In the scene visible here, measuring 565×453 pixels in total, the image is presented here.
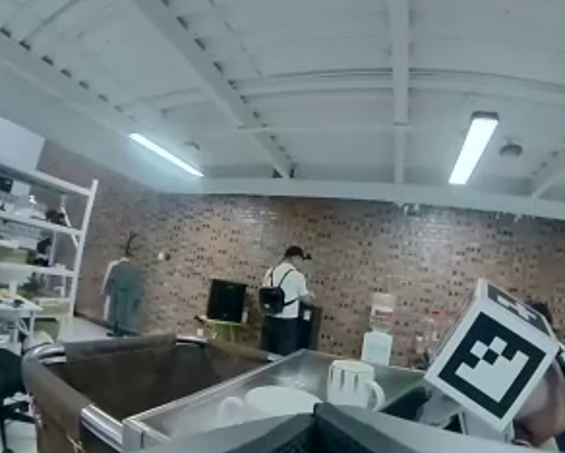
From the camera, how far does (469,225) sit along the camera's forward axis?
3081 millimetres

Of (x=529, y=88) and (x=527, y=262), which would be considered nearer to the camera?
(x=529, y=88)

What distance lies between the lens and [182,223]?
14.757 feet

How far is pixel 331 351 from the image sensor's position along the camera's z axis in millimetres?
3224

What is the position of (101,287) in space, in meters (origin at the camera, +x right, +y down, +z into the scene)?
(-3.273, 1.016, 4.806)

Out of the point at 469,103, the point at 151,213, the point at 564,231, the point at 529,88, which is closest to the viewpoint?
the point at 529,88

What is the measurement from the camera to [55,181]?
2.570 meters

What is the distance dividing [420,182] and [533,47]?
2.134 meters

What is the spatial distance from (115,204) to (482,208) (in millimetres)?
5861

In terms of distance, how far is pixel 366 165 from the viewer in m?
3.648

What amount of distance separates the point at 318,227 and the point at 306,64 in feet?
6.626

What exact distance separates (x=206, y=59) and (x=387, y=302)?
2.938 m

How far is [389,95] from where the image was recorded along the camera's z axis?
2321 millimetres

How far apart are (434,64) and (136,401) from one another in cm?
245.4

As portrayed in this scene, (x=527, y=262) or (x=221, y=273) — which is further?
(x=221, y=273)

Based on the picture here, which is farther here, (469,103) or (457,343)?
(469,103)

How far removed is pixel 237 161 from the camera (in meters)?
4.223

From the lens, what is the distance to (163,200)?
4.777 meters

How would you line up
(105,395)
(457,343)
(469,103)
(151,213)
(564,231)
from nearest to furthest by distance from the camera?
(457,343)
(105,395)
(469,103)
(564,231)
(151,213)

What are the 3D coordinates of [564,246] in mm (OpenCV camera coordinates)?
(3319, 136, 2582)

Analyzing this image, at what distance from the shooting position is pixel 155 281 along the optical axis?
4395 millimetres

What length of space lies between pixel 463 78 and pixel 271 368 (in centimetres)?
238.3

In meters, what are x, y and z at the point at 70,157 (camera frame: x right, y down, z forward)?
(-3.594, -1.242, 4.480)
